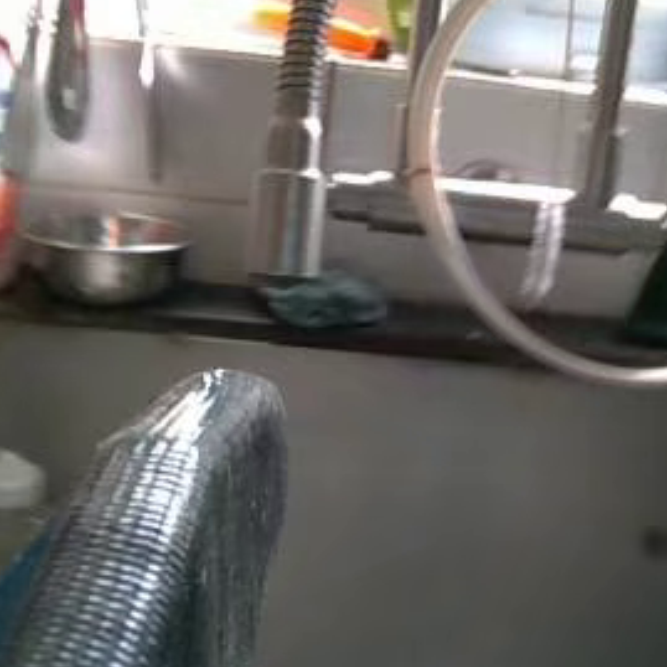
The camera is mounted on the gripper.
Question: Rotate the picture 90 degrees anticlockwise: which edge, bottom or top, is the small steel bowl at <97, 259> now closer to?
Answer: bottom

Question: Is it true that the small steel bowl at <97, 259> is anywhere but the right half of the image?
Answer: yes

